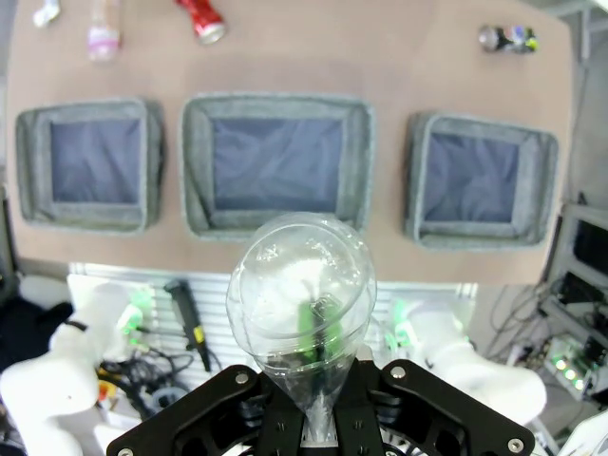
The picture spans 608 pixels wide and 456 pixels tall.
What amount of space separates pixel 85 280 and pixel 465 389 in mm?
901

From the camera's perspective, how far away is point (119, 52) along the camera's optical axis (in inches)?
19.86

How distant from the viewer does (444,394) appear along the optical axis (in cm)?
8.7

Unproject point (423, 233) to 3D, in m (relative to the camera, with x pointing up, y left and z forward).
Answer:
(0.003, -0.215, 0.594)

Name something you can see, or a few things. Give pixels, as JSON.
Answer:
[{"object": "bottle", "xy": [302, 303]}]

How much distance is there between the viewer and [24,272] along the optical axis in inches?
55.14

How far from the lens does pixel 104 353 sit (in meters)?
0.655

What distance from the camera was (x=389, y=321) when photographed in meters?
0.842

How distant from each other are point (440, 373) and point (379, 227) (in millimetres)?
326

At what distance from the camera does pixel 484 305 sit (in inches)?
66.38

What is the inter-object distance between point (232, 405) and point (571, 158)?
6.891ft

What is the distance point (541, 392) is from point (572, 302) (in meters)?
1.428

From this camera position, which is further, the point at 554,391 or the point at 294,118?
the point at 554,391

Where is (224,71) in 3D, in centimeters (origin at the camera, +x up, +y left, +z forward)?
(27.1, 12.8, 52.8)

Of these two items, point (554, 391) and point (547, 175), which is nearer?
point (547, 175)

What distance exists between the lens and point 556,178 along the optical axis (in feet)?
1.712

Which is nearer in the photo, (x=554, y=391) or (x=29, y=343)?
(x=29, y=343)

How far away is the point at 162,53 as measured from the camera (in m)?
0.512
